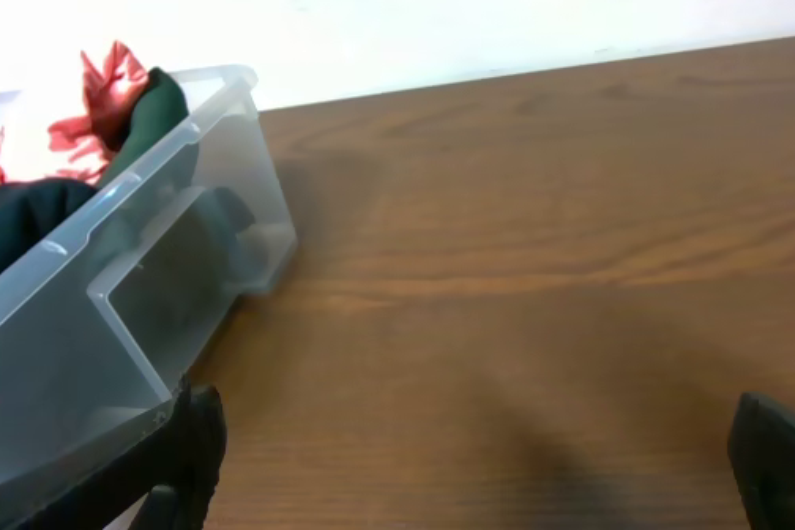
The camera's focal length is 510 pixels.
Query: How far across, left or right, is the dark garment at column 24, row 209 from the jaws in centimetres?
Result: 22.8 centimetres left
Query: How far across, left or right, is the pink garment at column 59, row 138 from the jaws in centimetres?
Result: 24.9 centimetres left
Query: From the hand camera, give the pink garment at column 59, row 138's vertical offset from the gripper centerline. Use centimetres.
Result: 0.4 centimetres up
